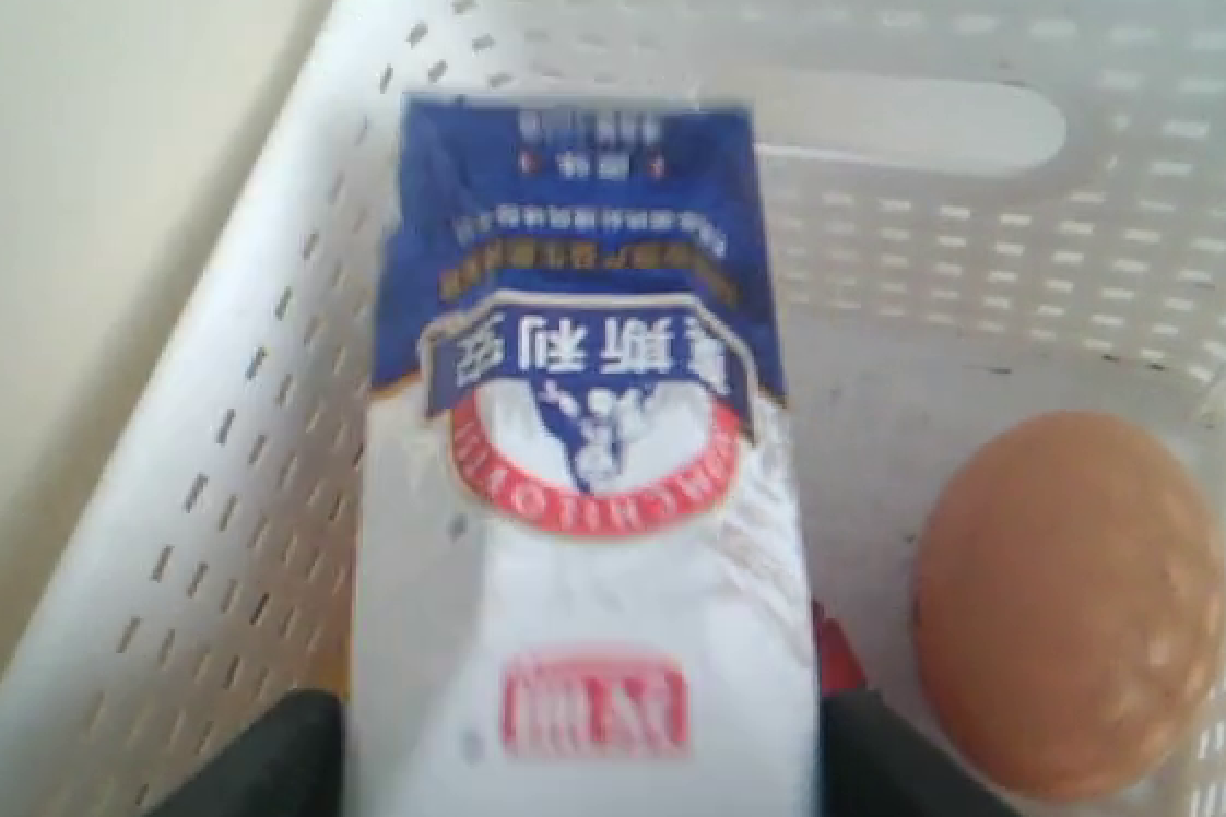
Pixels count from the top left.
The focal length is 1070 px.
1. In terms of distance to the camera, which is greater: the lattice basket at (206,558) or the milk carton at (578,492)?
From the camera's viewpoint, the farther of the lattice basket at (206,558) and the milk carton at (578,492) is the lattice basket.
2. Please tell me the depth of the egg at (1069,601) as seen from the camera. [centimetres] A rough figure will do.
The distance between the lens and the egg at (1069,601) is 15 cm.
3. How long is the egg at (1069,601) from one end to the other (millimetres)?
The span of the egg at (1069,601) along its longest direction is 57 mm.
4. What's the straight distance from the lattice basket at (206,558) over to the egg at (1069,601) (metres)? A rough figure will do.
A string stretched from the lattice basket at (206,558) to the egg at (1069,601) would measure 0.12 m.
